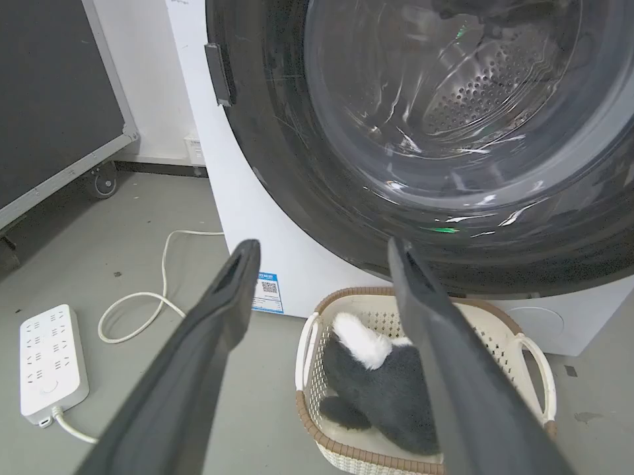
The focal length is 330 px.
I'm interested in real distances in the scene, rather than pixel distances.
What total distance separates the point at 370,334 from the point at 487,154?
0.938 feet

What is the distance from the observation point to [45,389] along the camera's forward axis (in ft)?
1.80

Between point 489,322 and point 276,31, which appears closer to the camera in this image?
point 276,31

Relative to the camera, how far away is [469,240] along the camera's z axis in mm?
379

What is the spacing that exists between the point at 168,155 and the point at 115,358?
0.76 metres

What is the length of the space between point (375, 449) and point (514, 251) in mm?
327

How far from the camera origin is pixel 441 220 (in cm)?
38.6

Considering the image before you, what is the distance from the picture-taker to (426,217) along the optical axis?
15.39 inches

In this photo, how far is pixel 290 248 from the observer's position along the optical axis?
514 millimetres

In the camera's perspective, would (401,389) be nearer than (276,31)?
No

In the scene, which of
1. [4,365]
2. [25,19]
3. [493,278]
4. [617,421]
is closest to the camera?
[493,278]

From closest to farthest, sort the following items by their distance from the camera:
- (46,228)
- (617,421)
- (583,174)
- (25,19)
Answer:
(583,174) → (617,421) → (25,19) → (46,228)

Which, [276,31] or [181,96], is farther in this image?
[181,96]

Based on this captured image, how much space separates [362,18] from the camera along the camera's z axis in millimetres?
325

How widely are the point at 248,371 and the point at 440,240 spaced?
0.41 metres

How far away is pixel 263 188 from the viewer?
452mm

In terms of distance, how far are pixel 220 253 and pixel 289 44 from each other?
604 millimetres

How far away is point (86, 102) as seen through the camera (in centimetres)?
92.2

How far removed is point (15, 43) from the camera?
71.5 centimetres

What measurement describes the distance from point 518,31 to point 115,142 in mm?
1131

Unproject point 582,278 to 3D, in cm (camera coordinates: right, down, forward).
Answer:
(29.1, 4.5, 33.3)

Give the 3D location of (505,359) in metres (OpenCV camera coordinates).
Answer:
(0.262, 0.172, 0.435)

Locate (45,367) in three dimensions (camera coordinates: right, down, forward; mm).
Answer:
(-487, 234, 584)
